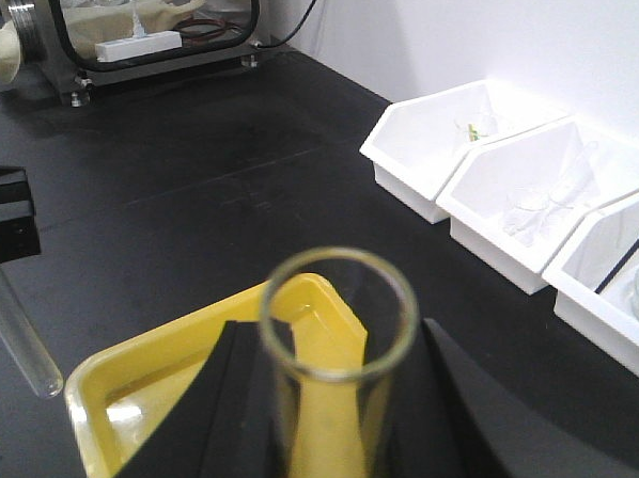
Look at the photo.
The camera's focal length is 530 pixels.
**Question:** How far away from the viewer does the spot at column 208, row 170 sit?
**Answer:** Depth: 81.3 centimetres.

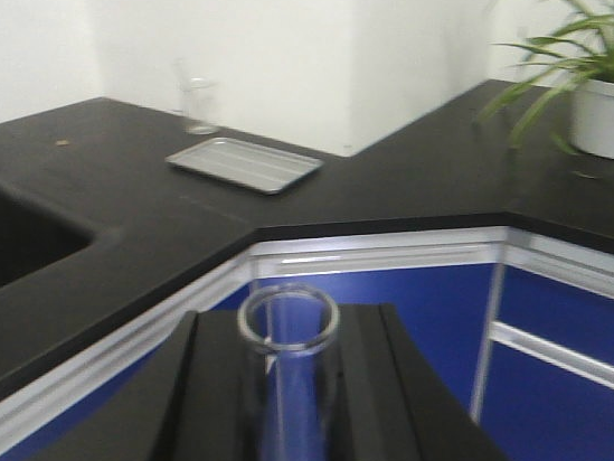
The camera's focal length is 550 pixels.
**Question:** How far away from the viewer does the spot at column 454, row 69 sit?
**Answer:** Depth: 127.0 centimetres.

